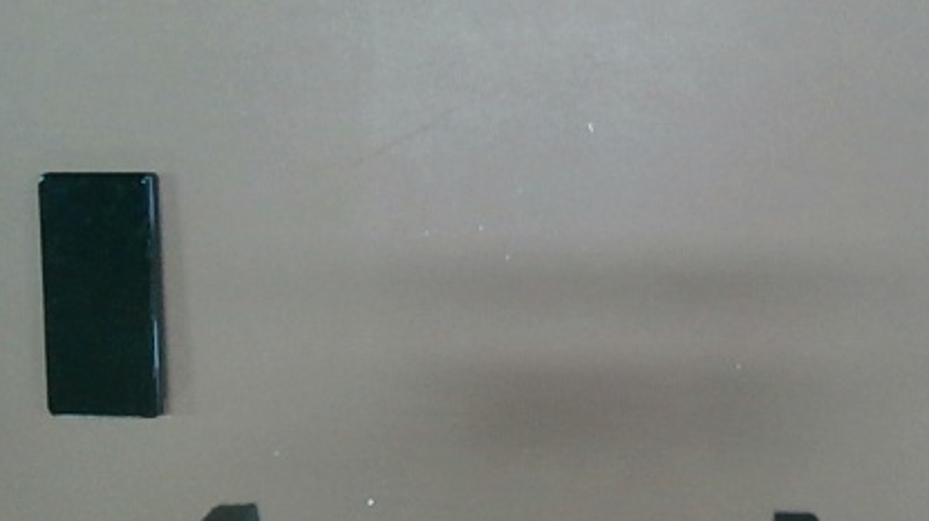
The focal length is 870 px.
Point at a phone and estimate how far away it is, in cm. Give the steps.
Position in the image: (97, 213)
Endpoints: (97, 173), (107, 414)
Span in the image = sqrt((107 - 97)**2 + (414 - 173)**2) = 241 px
Actual span ~ 15.7 cm
Distance from the camera = focal length * actual span / span in the image = 870 * 15.7 / 241 = 56.7 cm
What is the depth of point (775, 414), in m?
0.565
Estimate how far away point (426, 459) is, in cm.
56.7
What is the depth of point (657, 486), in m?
0.569
